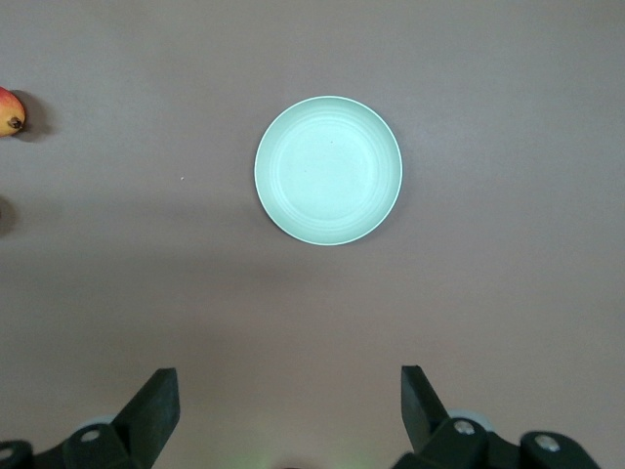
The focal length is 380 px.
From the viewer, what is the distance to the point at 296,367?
657mm

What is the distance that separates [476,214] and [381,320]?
0.23 meters

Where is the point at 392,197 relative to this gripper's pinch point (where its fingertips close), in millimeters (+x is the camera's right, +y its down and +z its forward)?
(129, -118, 417)

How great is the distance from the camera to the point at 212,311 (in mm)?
649

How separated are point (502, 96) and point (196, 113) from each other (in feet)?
1.55

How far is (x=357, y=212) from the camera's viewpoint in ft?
1.96

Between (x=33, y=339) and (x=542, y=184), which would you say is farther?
(x=33, y=339)

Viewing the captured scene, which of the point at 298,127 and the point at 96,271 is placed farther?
the point at 96,271

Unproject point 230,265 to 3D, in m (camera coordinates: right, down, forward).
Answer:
(-0.140, 0.049, 0.633)

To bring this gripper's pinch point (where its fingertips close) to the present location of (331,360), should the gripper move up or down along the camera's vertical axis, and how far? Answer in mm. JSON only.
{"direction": "down", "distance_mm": 154}

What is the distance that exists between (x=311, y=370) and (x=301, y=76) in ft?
1.59

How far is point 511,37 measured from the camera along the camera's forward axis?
55.2 cm

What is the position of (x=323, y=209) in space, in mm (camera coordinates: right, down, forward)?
(14, -42, 603)

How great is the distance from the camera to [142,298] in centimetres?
65.3

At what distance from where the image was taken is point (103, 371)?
679mm

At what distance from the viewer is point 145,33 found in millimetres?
580

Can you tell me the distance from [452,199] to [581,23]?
30.6 cm

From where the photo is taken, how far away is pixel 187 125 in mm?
600

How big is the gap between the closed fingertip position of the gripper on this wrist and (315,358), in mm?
511

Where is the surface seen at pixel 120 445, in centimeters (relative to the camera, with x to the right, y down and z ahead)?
(-5.2, 5.6, 10.0)

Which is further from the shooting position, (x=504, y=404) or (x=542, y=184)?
(x=504, y=404)

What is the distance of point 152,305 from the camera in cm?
65.3

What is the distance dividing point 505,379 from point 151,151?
70.2 centimetres

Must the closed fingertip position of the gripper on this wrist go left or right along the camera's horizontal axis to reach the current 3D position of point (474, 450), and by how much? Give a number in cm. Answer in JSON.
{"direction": "right", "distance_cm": 5.1}

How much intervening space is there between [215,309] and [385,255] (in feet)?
0.99
